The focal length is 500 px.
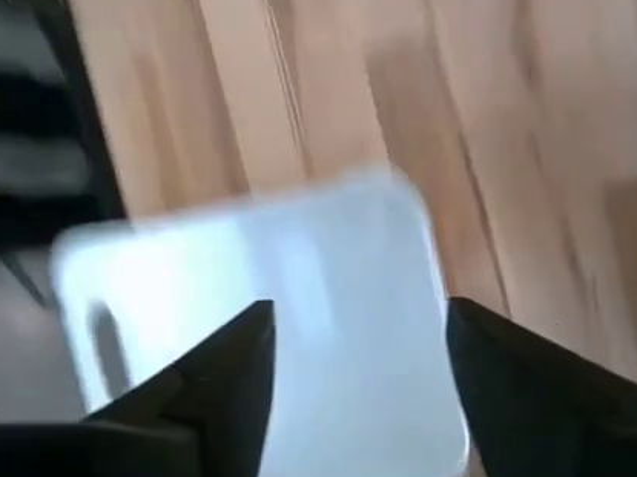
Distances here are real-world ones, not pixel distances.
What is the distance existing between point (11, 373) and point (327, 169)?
1252mm

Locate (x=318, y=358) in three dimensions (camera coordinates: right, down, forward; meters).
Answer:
(0.000, 0.072, 0.303)

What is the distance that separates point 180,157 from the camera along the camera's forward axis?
0.316 m

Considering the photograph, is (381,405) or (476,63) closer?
(476,63)

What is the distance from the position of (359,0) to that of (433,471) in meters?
0.267

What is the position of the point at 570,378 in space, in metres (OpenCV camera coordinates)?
(0.035, 0.020, 0.070)

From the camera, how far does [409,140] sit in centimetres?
26.7

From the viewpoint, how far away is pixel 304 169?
0.947ft

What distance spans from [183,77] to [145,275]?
0.432ft

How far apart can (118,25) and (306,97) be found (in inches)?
5.43

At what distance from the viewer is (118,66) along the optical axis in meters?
0.322

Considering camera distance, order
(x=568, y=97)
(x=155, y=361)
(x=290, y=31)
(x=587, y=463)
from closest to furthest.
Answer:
(x=587, y=463), (x=568, y=97), (x=290, y=31), (x=155, y=361)

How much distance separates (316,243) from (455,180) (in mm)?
85

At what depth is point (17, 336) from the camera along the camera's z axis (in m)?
1.197

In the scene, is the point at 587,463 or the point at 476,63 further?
the point at 476,63

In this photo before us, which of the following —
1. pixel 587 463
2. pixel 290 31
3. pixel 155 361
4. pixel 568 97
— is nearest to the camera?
pixel 587 463

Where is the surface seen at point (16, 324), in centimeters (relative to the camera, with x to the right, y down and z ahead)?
(-72.3, 20.5, 119.4)

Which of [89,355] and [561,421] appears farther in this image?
[89,355]

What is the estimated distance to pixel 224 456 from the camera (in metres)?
0.068

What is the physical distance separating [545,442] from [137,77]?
318 millimetres

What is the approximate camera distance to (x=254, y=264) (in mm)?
307

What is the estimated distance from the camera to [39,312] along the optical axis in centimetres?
117.2

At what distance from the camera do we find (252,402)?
8.2 centimetres
